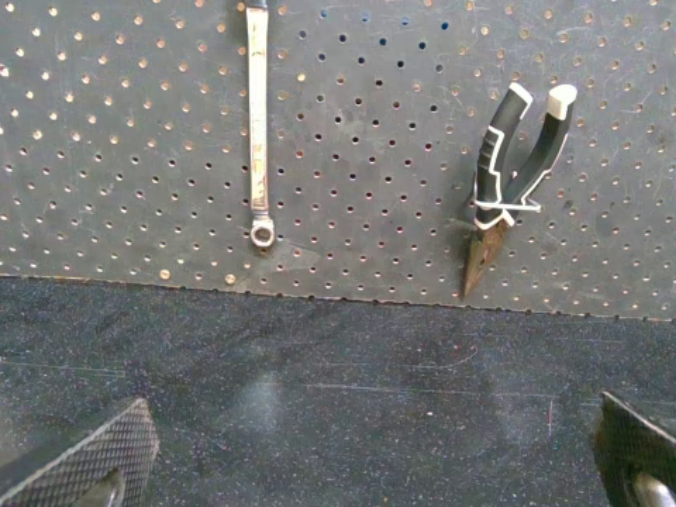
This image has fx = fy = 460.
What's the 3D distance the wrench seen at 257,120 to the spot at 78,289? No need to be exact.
20 centimetres
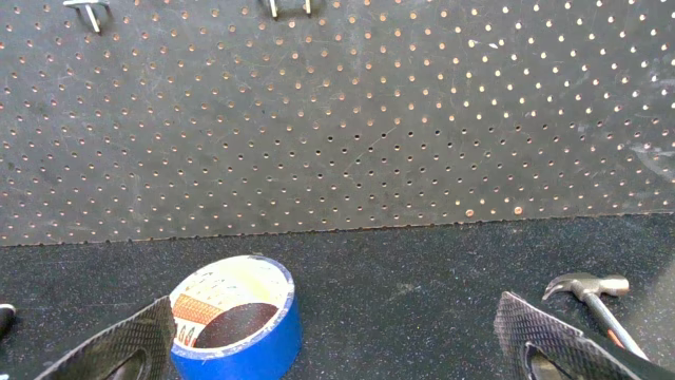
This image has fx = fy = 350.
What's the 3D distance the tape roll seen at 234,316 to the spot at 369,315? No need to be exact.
11 centimetres
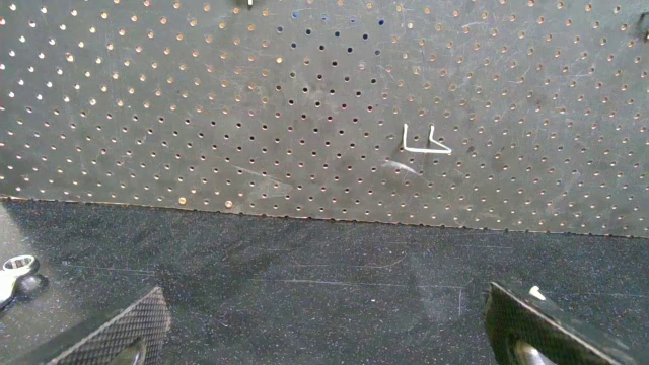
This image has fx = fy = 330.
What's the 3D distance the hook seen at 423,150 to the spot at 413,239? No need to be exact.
10 centimetres
